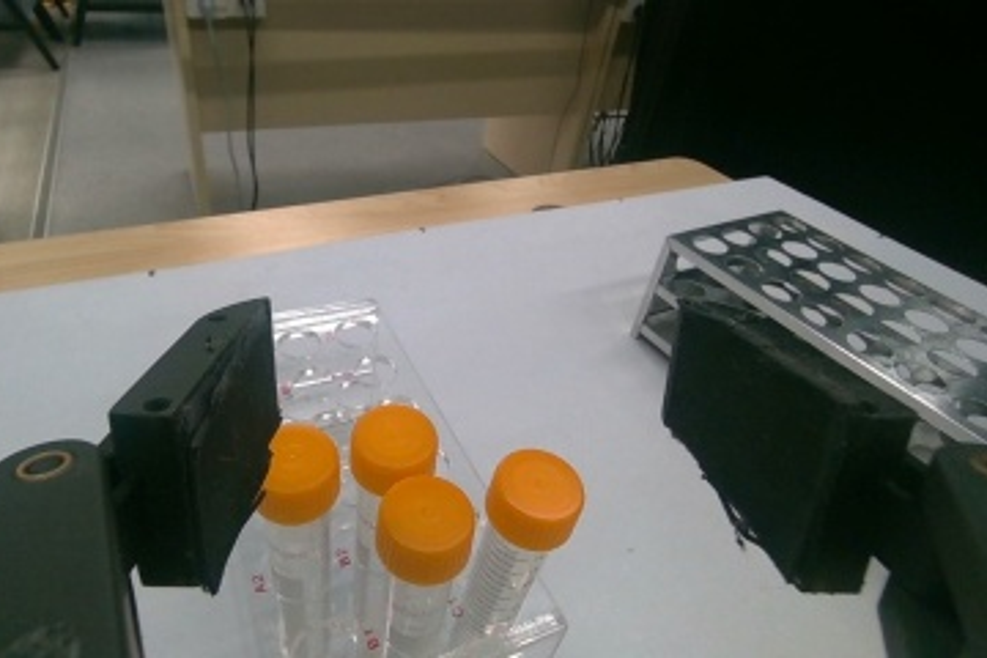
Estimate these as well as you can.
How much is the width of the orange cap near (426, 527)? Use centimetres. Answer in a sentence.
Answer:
Width-wise, the orange cap near (426, 527) comes in at 2.0 cm.
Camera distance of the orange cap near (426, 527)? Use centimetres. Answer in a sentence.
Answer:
Seen from the camera, the orange cap near (426, 527) lies at a depth of 12.3 cm.
